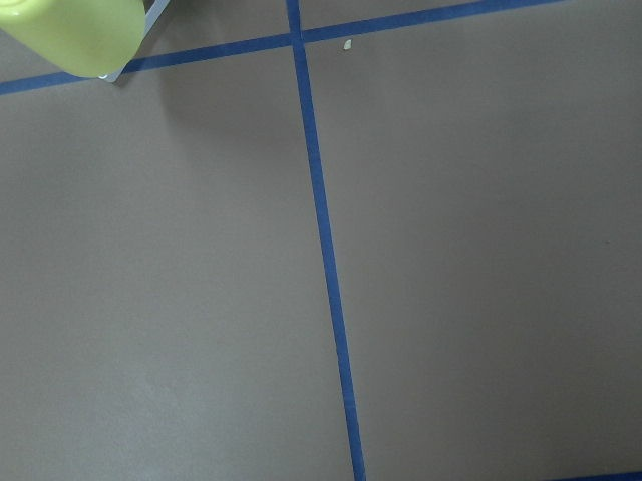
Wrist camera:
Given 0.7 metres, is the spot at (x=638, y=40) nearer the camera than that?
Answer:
Yes
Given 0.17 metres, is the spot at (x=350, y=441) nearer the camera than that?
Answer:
No
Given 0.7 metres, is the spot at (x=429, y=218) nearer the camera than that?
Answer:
Yes
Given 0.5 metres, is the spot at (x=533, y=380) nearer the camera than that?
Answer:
Yes
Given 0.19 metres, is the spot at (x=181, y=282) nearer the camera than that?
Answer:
No
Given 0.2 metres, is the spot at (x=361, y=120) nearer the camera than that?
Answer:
No
